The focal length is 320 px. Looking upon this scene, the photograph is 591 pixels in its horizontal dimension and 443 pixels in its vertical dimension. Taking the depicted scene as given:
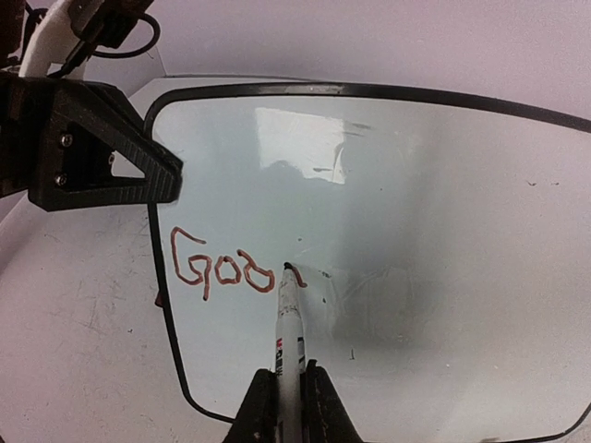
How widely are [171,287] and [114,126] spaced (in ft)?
0.295

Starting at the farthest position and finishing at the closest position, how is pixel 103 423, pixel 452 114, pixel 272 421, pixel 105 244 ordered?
pixel 105 244 → pixel 103 423 → pixel 452 114 → pixel 272 421

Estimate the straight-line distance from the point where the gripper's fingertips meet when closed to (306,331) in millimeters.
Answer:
61

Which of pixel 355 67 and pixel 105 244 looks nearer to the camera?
pixel 105 244

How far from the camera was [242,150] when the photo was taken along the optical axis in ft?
0.434

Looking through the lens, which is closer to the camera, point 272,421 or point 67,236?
point 272,421

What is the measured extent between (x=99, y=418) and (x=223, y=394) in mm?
148

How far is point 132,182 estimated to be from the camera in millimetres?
144

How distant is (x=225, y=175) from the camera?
0.452 feet

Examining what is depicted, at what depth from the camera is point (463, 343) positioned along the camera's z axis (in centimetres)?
13.7

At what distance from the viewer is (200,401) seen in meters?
0.195

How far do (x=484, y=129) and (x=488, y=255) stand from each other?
5.4cm

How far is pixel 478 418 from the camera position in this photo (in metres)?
0.149

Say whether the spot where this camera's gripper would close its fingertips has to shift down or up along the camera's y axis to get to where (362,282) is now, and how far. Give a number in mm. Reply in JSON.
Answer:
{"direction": "up", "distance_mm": 25}

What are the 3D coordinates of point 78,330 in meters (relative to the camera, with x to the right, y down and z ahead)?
(-0.226, 0.115, 0.278)

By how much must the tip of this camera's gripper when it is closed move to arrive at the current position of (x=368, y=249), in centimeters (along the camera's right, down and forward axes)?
(3.2, -4.0, 4.0)

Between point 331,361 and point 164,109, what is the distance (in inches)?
5.95

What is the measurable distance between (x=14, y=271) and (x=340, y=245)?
0.476m

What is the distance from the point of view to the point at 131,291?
30.5 centimetres

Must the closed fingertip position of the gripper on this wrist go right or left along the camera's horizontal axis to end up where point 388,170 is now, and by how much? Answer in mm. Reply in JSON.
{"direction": "right", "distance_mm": 37}

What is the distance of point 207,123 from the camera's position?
0.432 ft

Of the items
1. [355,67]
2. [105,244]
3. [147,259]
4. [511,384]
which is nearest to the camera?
[511,384]

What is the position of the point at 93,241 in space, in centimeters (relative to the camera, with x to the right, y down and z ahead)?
(-25.2, 2.3, 36.0)

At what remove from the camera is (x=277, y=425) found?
2.87 inches

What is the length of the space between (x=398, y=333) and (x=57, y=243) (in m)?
0.442

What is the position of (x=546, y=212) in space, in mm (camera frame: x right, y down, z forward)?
(114, -5, 109)

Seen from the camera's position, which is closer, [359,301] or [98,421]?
[359,301]
